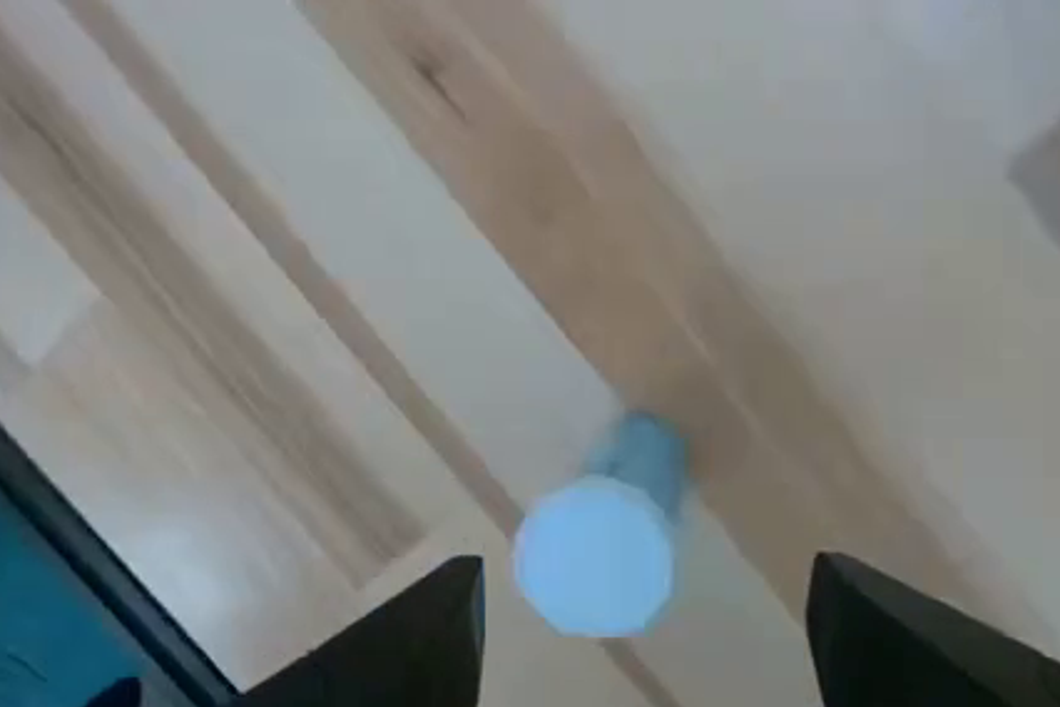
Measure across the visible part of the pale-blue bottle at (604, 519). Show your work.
True size ≈ 2.4 cm
Edges: (568, 483), (672, 587)
Apparent size = sqrt((672 - 568)^2 + (587 - 483)^2) = 147 px
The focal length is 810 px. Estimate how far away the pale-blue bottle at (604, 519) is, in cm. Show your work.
Depth = focal length * true size / apparent size = 810 * 2.4 / 147 = 13.2 cm
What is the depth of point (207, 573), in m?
0.230
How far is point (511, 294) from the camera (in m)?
0.187
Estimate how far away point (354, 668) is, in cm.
7.2
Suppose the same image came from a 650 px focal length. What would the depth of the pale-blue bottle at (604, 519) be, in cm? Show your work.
Depth = focal length * true size / apparent size = 650 * 2.4 / 147 = 10.6 cm
